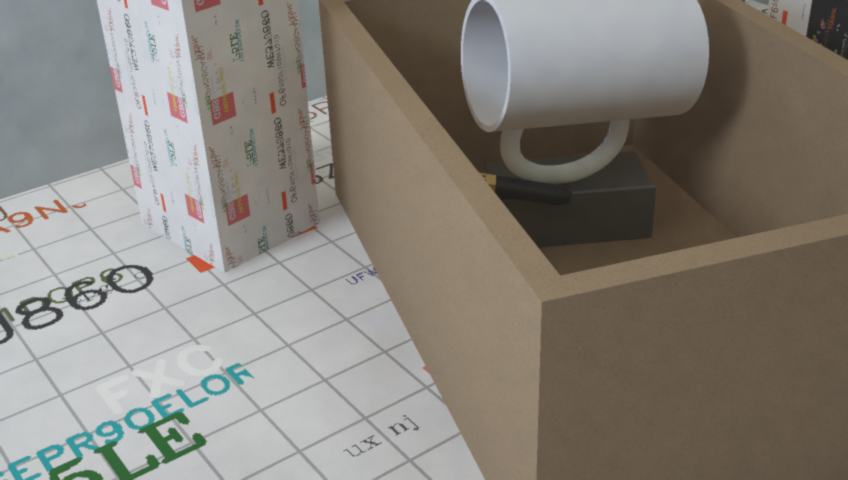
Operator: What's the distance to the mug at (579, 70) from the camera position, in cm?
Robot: 48.7
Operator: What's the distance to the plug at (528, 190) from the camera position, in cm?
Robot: 53.8
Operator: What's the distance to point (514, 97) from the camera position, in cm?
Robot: 48.3
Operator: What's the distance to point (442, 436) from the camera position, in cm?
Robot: 44.7
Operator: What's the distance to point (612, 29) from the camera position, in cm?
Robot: 49.1
